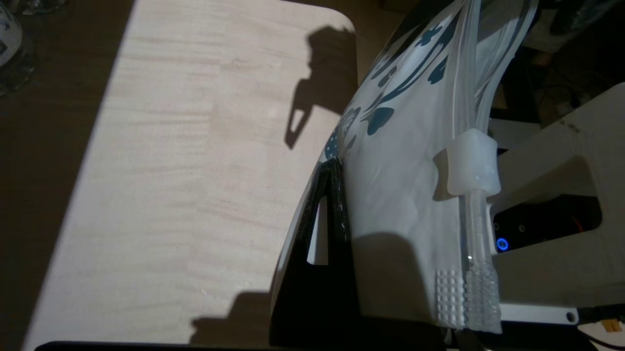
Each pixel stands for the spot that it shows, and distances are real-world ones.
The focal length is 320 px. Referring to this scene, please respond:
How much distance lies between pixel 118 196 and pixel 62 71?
11.7 cm

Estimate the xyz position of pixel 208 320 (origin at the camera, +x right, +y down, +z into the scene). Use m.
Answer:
(-0.066, 0.089, 0.200)

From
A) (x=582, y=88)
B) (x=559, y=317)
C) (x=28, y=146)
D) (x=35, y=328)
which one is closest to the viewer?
(x=35, y=328)

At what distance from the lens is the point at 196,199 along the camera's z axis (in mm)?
227

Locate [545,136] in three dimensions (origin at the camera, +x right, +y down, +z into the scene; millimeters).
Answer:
(220, -41, 298)

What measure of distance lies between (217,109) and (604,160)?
0.994 ft

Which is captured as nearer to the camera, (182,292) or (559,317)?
(182,292)

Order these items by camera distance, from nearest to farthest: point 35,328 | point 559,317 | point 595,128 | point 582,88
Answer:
point 35,328 → point 595,128 → point 559,317 → point 582,88

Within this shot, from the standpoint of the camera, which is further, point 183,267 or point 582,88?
point 582,88

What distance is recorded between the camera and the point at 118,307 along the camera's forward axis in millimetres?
194

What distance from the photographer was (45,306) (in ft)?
0.614

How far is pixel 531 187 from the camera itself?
32.7 centimetres

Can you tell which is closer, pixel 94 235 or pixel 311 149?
pixel 94 235

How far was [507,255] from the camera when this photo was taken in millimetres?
337

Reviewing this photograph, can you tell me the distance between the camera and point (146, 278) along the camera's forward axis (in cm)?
20.3

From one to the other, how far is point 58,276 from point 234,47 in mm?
217

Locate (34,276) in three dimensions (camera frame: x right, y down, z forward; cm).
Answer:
(-16.9, 5.9, 19.2)

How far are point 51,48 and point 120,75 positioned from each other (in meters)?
0.058

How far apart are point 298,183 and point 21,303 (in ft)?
0.607

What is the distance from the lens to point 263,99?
0.268 meters

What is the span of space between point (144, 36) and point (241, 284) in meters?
0.223

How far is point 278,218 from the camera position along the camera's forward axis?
23.3 cm

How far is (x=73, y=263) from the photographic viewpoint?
0.198m
